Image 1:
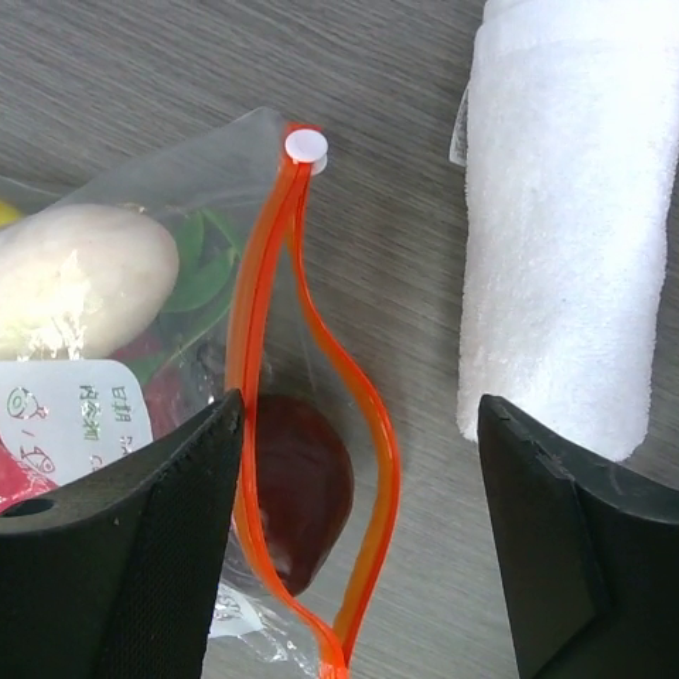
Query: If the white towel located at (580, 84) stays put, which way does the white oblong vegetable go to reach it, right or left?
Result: Right.
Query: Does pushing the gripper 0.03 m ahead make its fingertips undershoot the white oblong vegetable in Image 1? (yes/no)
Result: Yes.
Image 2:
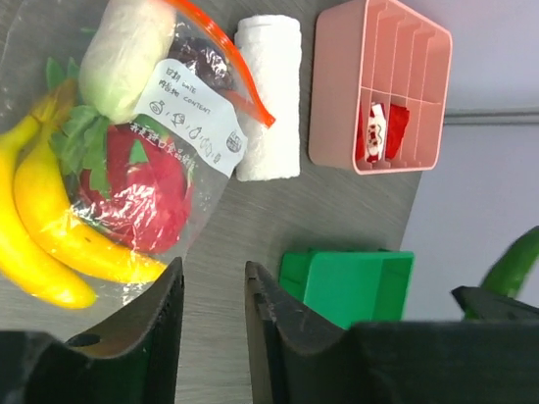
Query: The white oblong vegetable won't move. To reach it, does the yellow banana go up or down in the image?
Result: Up.
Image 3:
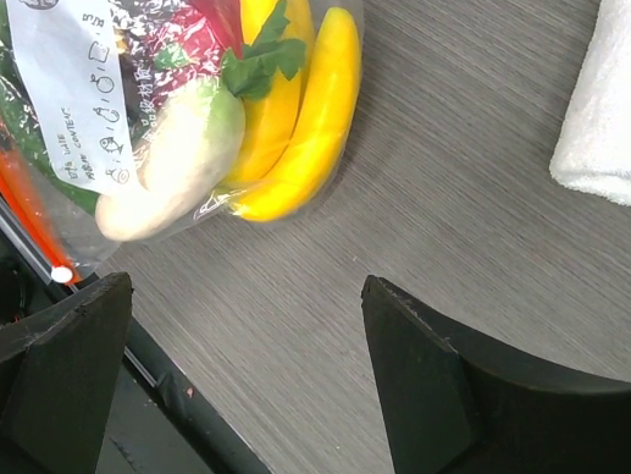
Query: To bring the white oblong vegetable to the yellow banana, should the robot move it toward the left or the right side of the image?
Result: Right.
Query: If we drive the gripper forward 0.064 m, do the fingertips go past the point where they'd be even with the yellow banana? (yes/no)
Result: No.
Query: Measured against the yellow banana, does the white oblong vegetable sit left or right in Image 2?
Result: Right.
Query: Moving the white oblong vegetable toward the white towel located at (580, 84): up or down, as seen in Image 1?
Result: Up.
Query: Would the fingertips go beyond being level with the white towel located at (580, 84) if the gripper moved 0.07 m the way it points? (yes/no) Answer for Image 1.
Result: No.
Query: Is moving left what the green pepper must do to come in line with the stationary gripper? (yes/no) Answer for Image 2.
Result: Yes.
